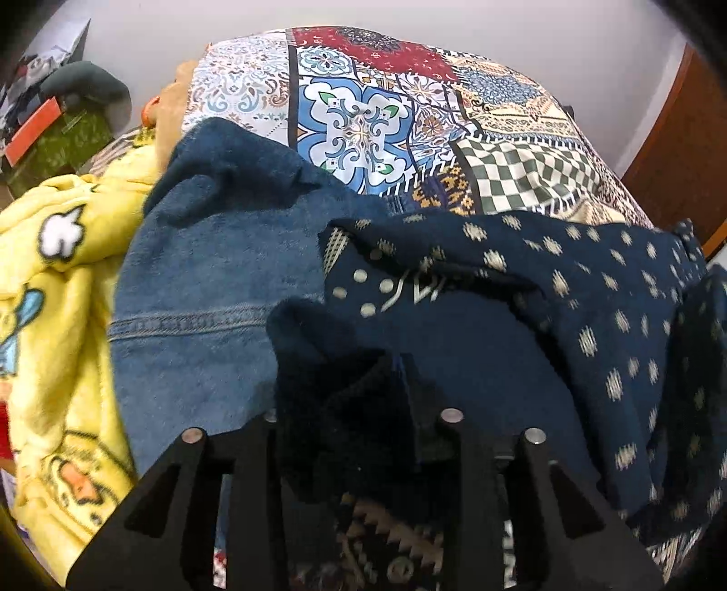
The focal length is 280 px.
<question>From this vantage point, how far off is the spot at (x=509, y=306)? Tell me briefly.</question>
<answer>Approximately 125 mm.</answer>
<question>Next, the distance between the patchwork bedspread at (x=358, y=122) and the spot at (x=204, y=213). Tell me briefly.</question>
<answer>That's roughly 173 mm.</answer>
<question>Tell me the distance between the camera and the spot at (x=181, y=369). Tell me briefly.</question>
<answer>Around 123 mm.</answer>
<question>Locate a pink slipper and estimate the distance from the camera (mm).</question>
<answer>The camera can't see the pink slipper from here.</answer>
